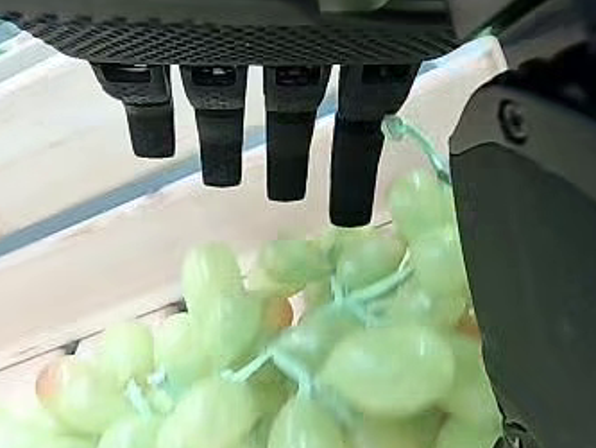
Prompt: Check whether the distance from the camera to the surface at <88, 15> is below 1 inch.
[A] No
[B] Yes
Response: [A] No

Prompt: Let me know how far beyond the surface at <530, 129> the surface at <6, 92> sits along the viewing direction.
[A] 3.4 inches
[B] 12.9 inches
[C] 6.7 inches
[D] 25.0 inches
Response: [C] 6.7 inches

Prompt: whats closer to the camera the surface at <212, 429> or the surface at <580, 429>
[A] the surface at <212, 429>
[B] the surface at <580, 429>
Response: [B] the surface at <580, 429>

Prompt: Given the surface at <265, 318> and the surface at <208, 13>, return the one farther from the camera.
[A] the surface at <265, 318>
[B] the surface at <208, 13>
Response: [A] the surface at <265, 318>

